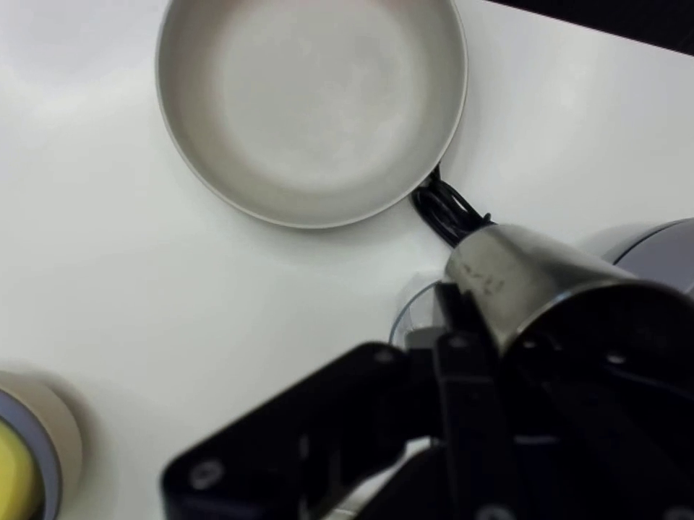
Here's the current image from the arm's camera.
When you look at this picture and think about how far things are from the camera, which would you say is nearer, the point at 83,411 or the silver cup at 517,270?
the silver cup at 517,270

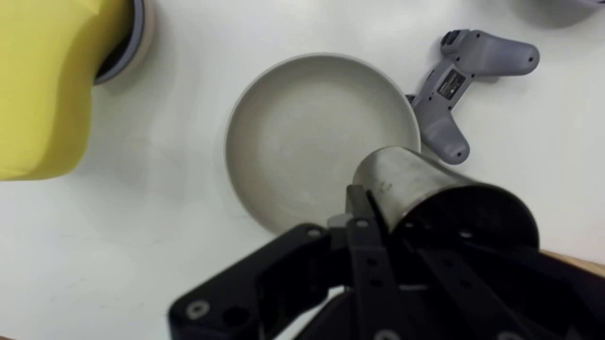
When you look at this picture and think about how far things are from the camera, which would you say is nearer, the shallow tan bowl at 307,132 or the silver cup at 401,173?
the silver cup

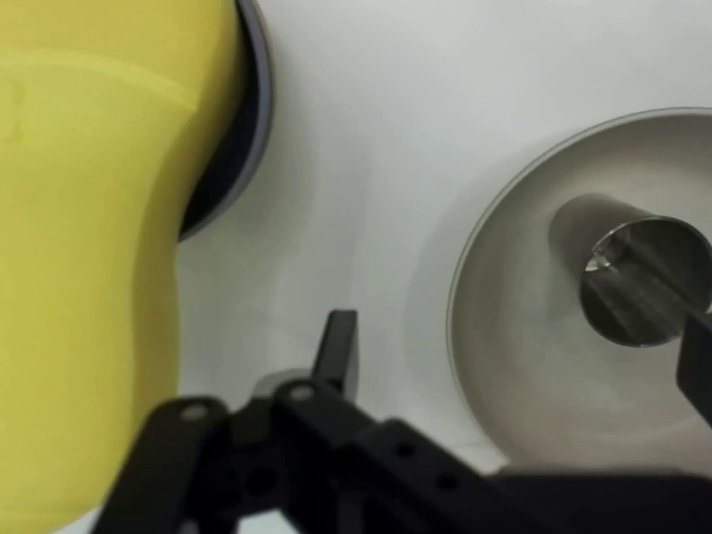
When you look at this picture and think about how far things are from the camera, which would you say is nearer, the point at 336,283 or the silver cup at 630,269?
the silver cup at 630,269

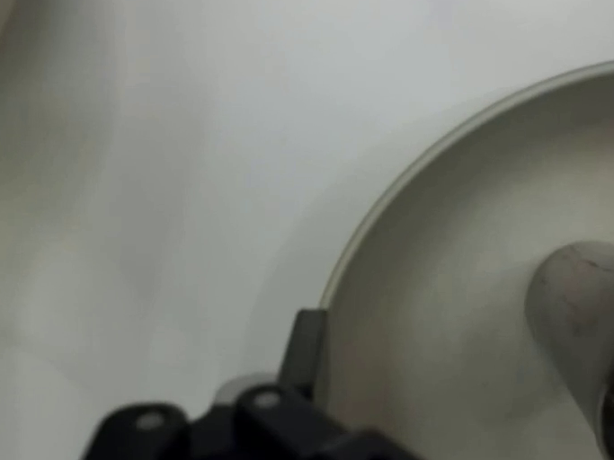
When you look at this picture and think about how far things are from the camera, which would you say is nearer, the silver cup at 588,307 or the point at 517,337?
the silver cup at 588,307

